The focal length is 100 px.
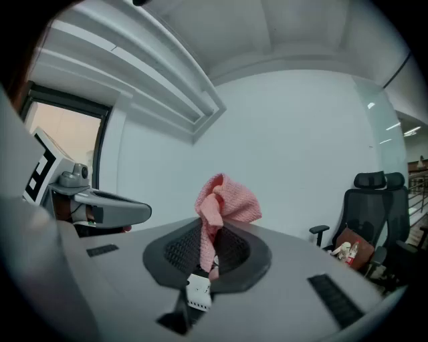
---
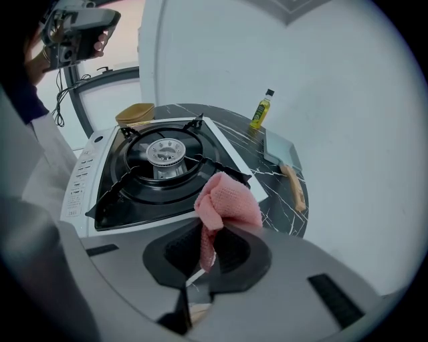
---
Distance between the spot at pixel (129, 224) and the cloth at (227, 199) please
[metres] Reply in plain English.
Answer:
It's about 0.11 m.
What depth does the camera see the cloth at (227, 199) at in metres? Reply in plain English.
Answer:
It's roughly 0.09 m from the lens.
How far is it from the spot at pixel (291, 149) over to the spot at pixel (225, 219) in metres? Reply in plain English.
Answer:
Best guess: 0.51 m.
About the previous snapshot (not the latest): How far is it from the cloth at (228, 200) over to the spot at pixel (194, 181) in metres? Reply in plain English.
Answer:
That's roughly 1.31 m.
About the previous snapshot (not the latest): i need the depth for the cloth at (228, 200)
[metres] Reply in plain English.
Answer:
I'd estimate 0.10 m.
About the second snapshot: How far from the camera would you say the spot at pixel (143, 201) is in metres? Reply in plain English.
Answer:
About 0.10 m.
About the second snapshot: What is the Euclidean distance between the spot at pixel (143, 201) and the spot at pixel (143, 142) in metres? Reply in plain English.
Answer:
~0.12 m
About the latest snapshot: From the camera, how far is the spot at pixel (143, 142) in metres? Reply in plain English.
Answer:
Depth: 0.17 m.
